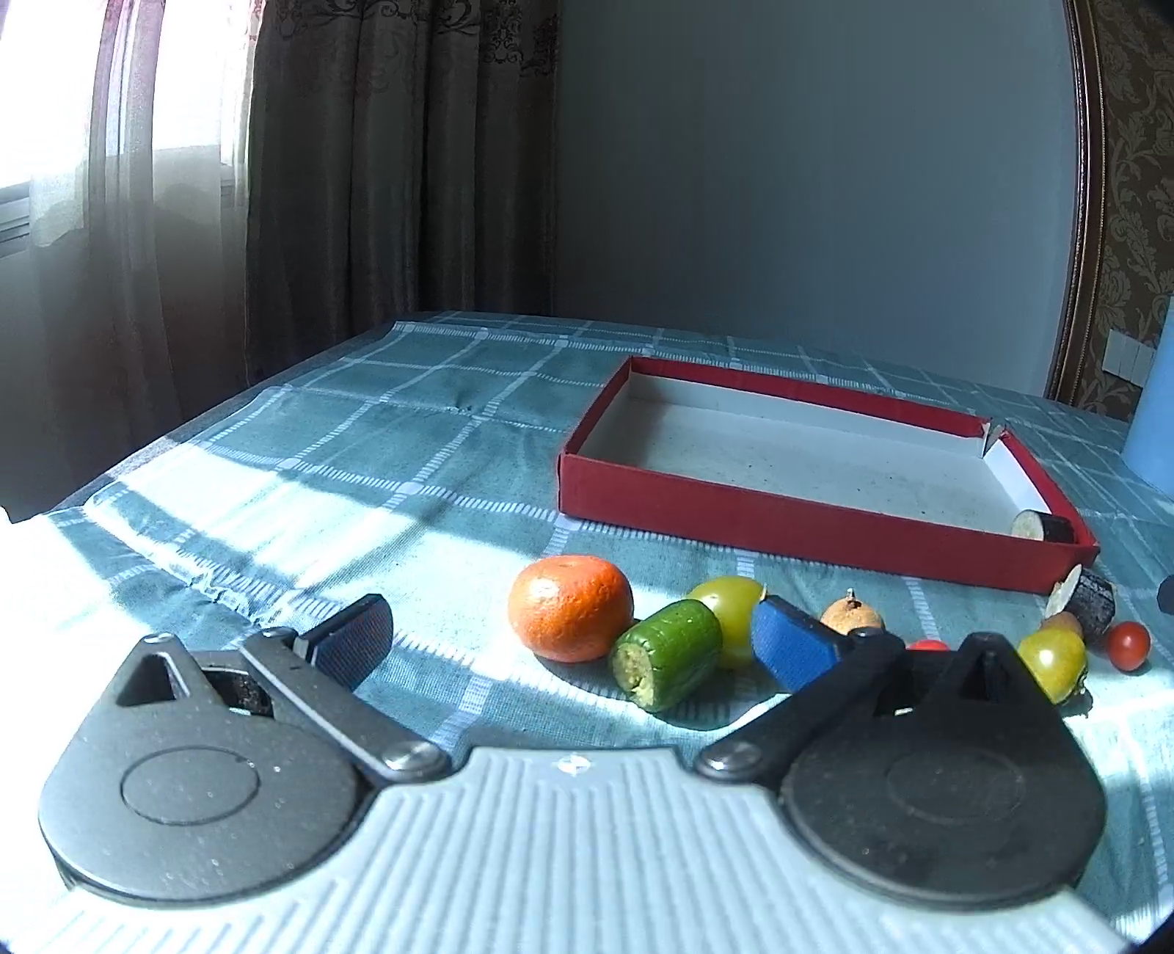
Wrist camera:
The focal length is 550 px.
Jaw opening for the orange? Give it in m. Number only. Answer: 0.043
Check which of the soft blue-green checked cloth and the smooth yellow-green tomato is farther from the camera. Answer: soft blue-green checked cloth
I want the one farther from the camera, the orange or the flat red box. Answer: flat red box
